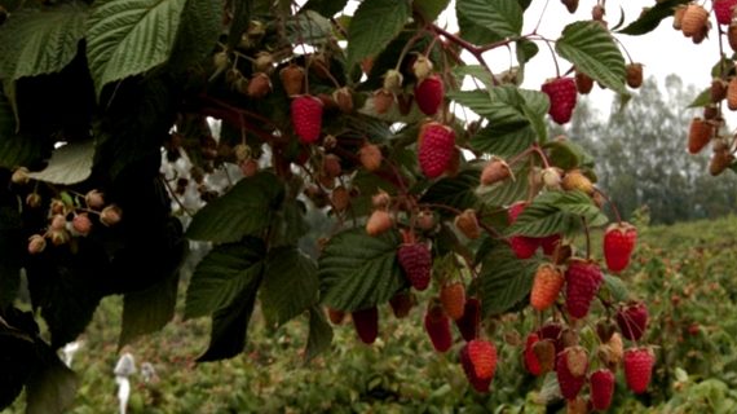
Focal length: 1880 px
1. Length of the ripe red raspberry near (582, 286)? [cm]
Approx. 2.7cm.
2. Can you measure the green leaf near (137, 25) to the ripe red raspberry near (582, 286)? [cm]
Approx. 24.4cm.
3. From where this photo was taken, how far away is the green leaf near (137, 25)? [cm]
Approx. 89.6cm.
